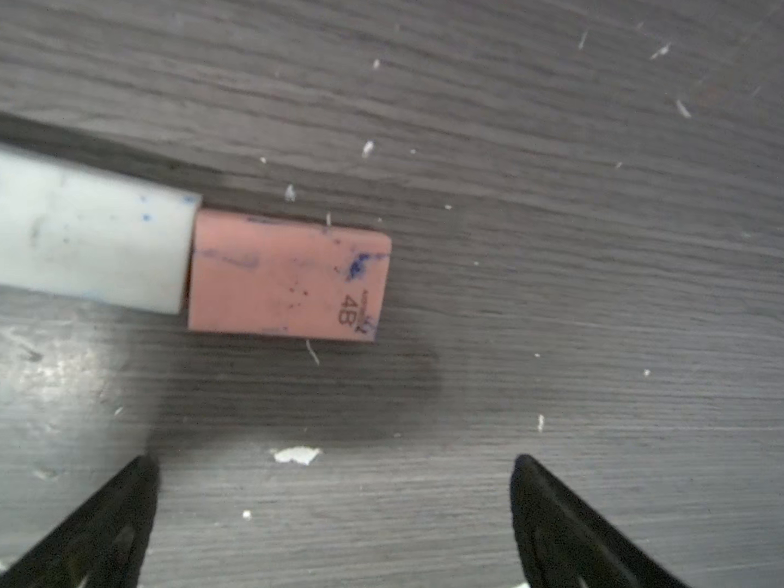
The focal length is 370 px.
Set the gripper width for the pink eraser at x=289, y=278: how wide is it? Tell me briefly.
Around 0.025 meters across.

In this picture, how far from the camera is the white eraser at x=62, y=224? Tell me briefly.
Approximately 0.073 meters.

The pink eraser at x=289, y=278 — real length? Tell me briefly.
Roughly 0.044 meters at its longest.

